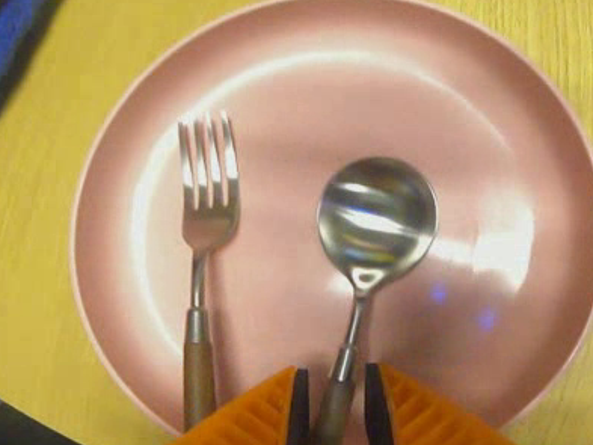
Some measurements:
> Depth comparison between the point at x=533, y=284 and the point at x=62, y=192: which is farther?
The point at x=62, y=192.
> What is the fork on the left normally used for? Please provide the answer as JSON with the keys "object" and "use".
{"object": "fork", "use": "picking up and eating food"}
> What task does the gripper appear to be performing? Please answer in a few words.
Grasping a spoon by its handle
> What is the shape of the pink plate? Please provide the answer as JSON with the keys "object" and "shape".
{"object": "pink plate", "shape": "round"}
